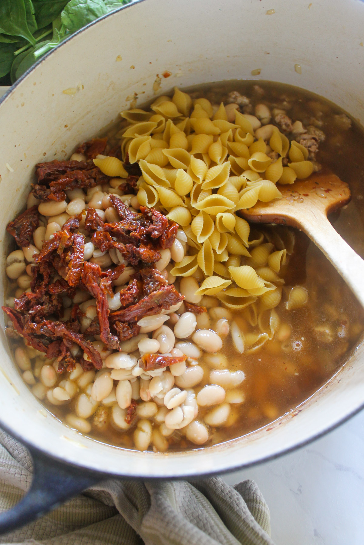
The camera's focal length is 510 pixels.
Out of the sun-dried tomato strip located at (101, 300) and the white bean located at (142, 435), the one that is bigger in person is the sun-dried tomato strip.
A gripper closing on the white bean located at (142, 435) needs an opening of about one centimetre.
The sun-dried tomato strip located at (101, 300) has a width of one centimetre.
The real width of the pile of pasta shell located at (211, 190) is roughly nine centimetres.
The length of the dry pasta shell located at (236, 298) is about two centimetres.
